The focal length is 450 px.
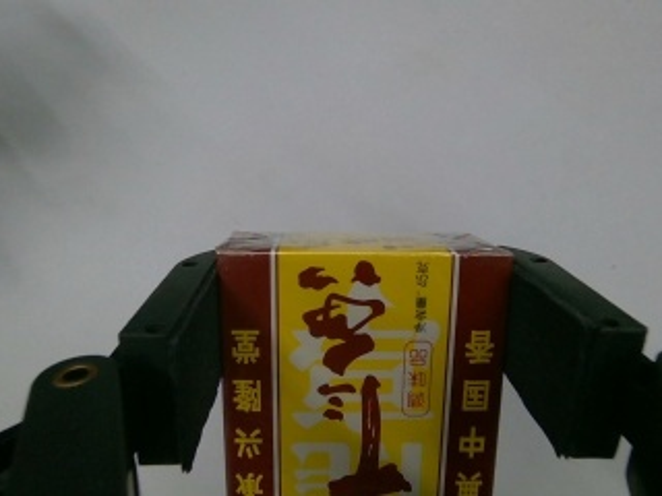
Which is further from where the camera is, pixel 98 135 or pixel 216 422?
pixel 98 135

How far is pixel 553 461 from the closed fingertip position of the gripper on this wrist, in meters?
0.115

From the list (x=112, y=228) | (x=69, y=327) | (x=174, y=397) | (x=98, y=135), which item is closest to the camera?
(x=174, y=397)

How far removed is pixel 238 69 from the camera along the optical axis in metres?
0.266

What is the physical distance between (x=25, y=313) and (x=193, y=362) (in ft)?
0.586

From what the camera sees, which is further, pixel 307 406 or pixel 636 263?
pixel 636 263

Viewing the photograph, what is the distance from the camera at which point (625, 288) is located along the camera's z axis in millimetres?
191

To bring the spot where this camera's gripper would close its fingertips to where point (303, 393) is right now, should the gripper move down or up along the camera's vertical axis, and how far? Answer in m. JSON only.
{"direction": "down", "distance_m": 0.022}

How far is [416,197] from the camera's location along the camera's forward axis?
0.717 feet

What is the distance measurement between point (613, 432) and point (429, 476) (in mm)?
37

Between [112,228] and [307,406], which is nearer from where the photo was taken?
[307,406]

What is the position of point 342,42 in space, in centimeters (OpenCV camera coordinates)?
(0.7, -12.4, 27.1)

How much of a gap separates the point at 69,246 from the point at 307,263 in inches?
7.24

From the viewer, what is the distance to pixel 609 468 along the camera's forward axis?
16.2 centimetres

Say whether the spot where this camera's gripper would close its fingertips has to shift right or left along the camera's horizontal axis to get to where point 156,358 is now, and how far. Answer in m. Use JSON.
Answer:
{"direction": "left", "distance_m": 0.031}

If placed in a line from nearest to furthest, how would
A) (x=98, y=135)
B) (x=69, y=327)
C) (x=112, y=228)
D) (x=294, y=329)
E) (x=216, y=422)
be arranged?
1. (x=294, y=329)
2. (x=216, y=422)
3. (x=69, y=327)
4. (x=112, y=228)
5. (x=98, y=135)

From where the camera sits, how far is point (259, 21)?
0.285 metres

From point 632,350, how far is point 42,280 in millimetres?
232

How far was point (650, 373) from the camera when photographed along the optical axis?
0.064 m

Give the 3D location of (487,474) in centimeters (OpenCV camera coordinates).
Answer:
(3.2, 4.6, 9.1)

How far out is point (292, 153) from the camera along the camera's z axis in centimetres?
23.5

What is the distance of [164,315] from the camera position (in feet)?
0.220

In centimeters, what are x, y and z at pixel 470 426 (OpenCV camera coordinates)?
(2.8, 3.5, 8.9)

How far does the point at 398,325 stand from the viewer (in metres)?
0.085

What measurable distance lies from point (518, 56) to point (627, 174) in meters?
0.091

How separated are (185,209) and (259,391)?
15.6 centimetres

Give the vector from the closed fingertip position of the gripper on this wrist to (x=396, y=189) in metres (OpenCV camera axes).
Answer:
(0.025, -0.035, 0.109)
